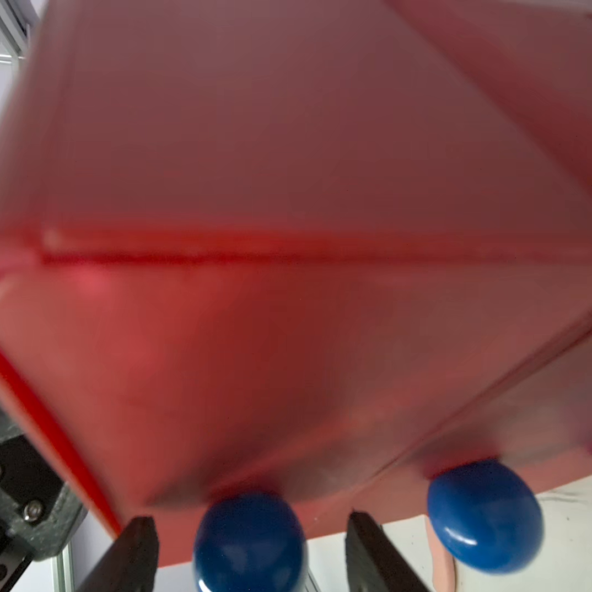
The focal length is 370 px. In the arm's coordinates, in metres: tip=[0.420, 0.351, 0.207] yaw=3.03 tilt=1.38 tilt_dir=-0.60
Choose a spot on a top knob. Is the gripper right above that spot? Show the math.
Top knob: at (247, 560)
Spot straight below the gripper: (247, 535)
Gap right in the image ≈ 0.007 m
Gap up in the image ≈ -0.001 m
Image right, in the arm's axes = (cos(yaw), sin(yaw)) = (cos(3.03), sin(3.03)) = (-0.994, 0.111)
Image up, in the arm's axes = (-sin(yaw), cos(yaw)) = (-0.111, -0.994)
Move = gap right × image right + gap up × image up = 0.007 × (-0.994, 0.111) + (-0.001) × (-0.111, -0.994) = (-0.007, 0.002) m
Target = tip + move = (0.420, 0.351) + (-0.007, 0.002) = (0.413, 0.353) m
Distance to move = √((-0.007)² + 0.002²) = 0.007 m
Lined up (within 0.02 m)? 0.007 < 0.02, so yes
